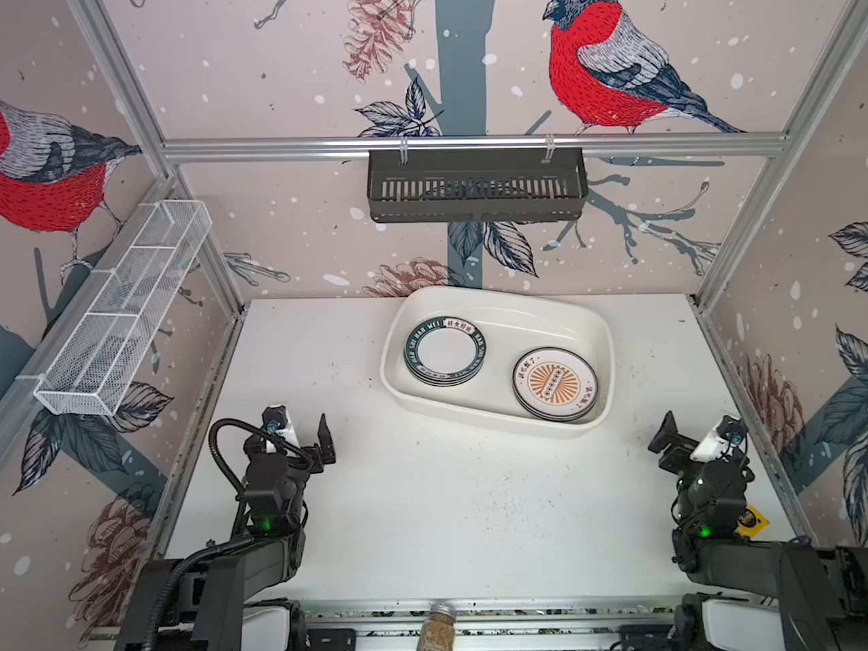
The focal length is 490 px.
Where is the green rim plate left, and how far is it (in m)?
(446, 350), 1.106 m
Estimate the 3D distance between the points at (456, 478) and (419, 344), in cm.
32.0
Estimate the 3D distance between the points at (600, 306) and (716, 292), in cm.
28.7
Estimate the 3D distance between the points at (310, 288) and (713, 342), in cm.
101.3
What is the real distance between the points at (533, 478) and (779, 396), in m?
0.53
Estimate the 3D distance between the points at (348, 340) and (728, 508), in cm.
82.9
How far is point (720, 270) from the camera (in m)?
1.18
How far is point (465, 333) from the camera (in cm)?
113.5
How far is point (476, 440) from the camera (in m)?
0.99
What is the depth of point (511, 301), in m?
1.12
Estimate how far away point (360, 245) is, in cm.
116.2
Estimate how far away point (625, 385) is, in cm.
108.2
